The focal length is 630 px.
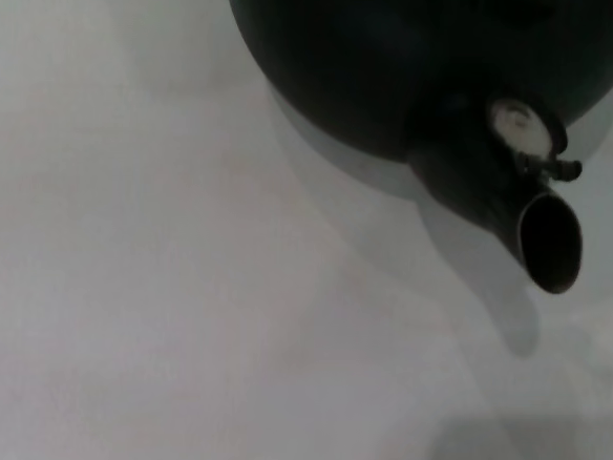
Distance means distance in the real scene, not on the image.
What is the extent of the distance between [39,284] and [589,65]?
0.576ft

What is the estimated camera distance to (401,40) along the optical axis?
15.8 cm

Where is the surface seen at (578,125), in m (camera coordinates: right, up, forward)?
(0.106, 0.040, 0.246)

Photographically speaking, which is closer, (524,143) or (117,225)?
(524,143)

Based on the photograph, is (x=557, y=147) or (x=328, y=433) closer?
(x=557, y=147)

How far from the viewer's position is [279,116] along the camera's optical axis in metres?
0.232

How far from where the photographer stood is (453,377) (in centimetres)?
21.2

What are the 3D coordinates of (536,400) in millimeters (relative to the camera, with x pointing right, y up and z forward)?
(78, -57, 213)

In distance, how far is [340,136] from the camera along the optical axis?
0.189m

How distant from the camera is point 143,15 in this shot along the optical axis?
23.7cm

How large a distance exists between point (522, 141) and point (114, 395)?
0.140 meters

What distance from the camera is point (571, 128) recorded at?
24.6 centimetres

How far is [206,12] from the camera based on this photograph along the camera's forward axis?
0.241 meters

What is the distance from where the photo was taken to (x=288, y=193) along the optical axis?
0.735ft

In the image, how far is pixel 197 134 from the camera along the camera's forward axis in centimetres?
22.6

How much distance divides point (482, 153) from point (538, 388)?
0.342ft

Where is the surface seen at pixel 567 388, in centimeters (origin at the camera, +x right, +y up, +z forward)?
(8.9, -5.4, 21.6)

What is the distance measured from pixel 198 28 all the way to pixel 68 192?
0.253 feet

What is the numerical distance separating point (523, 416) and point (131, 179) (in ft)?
0.505

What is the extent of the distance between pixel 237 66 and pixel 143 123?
0.041 m
